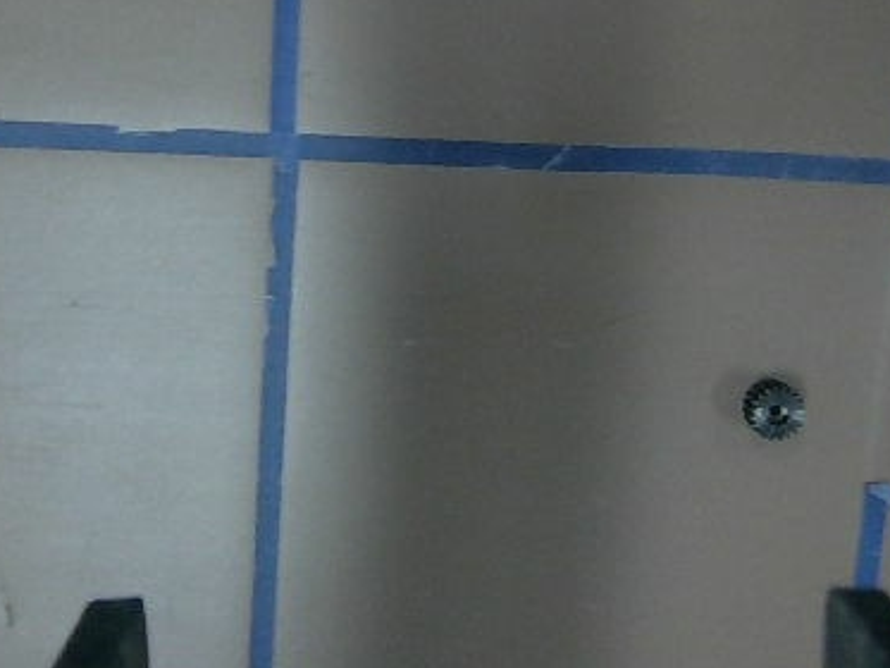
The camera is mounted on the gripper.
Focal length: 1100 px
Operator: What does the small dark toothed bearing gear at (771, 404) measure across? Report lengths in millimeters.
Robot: 24
